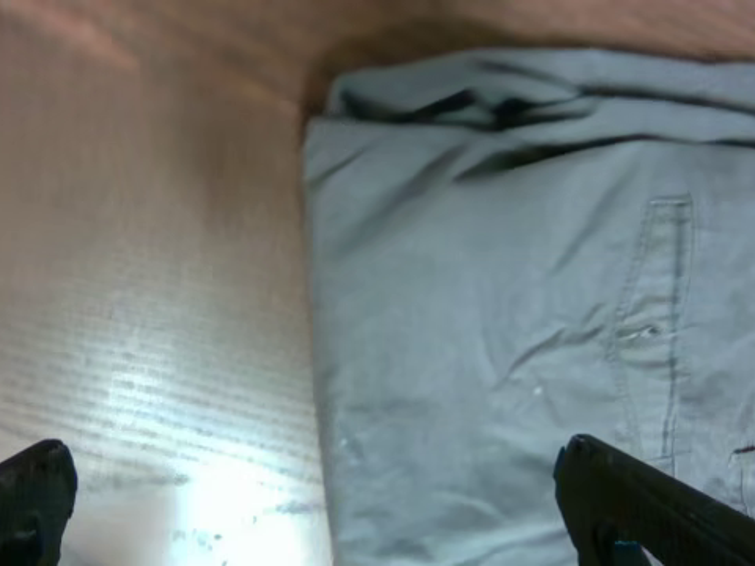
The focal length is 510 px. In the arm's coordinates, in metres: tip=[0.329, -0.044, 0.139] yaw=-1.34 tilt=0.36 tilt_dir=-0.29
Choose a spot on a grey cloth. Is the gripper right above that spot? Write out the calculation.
Grey cloth: pixel (562, 194)
Spot straight below the gripper: (255, 310)
Gap right in the image: about 0.137 m
Gap up in the image: about 0.056 m
Image right, in the arm's axes = (cos(yaw), sin(yaw)) = (cos(-1.34), sin(-1.34)) = (0.229, -0.973)
Image up, in the arm's axes = (-sin(yaw), cos(yaw)) = (0.973, 0.229)
Move = gap right * image right + gap up * image up = 0.137 * (0.229, -0.973) + 0.056 * (0.973, 0.229) = (0.086, -0.120) m
New position = tip + move = (0.329, -0.044) + (0.086, -0.120) = (0.415, -0.164) m
Length of the move = sqrt(0.086^2 + (-0.120)^2) = 0.148 m
Lined up (within 0.02 m)? 0.148 >= 0.02, so no
